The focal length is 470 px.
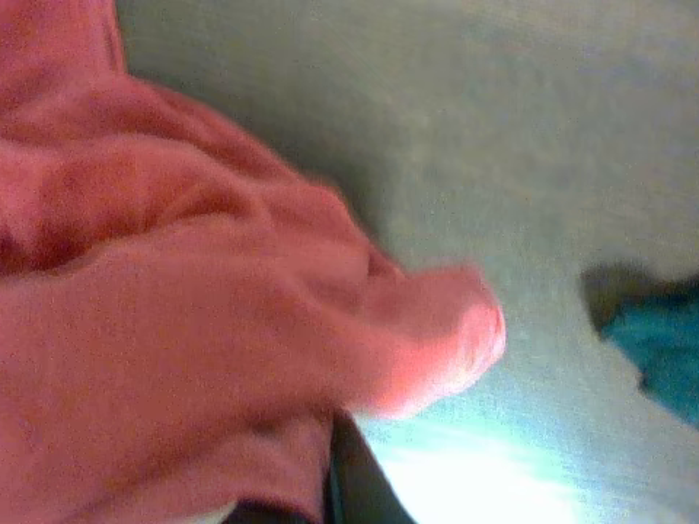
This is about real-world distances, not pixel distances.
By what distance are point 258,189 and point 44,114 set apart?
0.400ft

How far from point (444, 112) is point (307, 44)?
0.09 metres

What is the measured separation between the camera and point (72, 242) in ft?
0.78

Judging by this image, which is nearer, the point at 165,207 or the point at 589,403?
the point at 165,207

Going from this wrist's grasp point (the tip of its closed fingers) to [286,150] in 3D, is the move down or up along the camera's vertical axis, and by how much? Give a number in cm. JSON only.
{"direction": "up", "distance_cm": 9.9}

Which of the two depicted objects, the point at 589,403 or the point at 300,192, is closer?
the point at 300,192

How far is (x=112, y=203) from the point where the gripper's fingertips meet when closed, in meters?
0.19

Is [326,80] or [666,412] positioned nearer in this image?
[326,80]

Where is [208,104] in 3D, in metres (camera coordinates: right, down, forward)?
(-0.081, -0.091, 0.266)

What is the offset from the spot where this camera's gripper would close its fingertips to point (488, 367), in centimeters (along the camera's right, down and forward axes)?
(9.0, 2.9, 19.7)

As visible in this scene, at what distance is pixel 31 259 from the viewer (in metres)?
0.24

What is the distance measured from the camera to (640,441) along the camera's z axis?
30.8 cm

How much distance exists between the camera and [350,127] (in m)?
0.28

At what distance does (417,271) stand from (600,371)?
133mm

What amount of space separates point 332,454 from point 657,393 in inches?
12.14

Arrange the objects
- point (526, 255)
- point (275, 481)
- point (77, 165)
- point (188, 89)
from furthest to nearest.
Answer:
point (526, 255) → point (188, 89) → point (77, 165) → point (275, 481)

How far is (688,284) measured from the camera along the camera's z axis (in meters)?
0.31

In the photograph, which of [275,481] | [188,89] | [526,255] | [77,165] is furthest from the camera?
[526,255]

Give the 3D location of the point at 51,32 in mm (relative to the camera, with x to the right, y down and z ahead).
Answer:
(-162, -125, 244)

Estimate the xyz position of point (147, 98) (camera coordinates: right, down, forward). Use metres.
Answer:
(-0.110, -0.089, 0.249)

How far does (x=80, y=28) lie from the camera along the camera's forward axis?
0.808 ft

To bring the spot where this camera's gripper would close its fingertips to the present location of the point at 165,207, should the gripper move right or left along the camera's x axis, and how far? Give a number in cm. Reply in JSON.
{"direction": "left", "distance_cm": 8.7}

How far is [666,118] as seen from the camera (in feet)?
1.00

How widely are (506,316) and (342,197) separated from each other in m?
0.12

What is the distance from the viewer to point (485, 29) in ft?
0.94

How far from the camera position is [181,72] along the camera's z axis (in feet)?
0.86

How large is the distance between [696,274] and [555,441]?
0.14m
